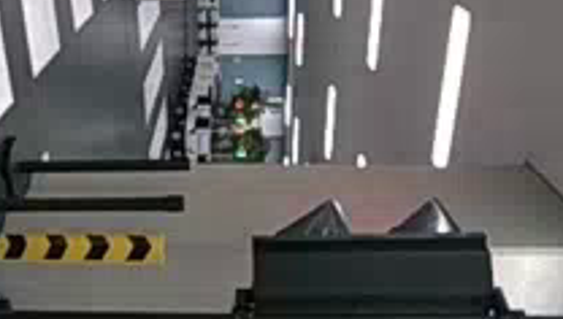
| distance from camera to pixel 155,55 | 7.90 m |
| distance from camera to pixel 85,74 | 4.17 m |
| distance from camera to pixel 115,112 | 5.21 m |
| distance from camera to pixel 393,287 | 1.86 m |
